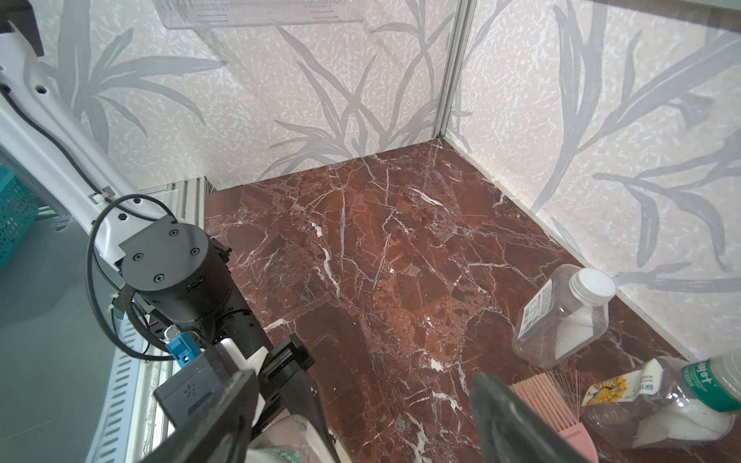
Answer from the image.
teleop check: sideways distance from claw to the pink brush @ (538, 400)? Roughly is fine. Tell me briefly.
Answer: It's 0.25 m right.
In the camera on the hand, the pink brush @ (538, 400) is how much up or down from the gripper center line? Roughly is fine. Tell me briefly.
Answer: Go 0.27 m down.
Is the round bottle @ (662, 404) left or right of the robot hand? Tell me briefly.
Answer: From what I can see, right.
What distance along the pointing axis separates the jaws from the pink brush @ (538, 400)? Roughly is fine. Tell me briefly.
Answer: Close to 0.17 m.
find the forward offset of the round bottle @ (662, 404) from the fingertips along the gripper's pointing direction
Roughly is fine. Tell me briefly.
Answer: Approximately 0.11 m.
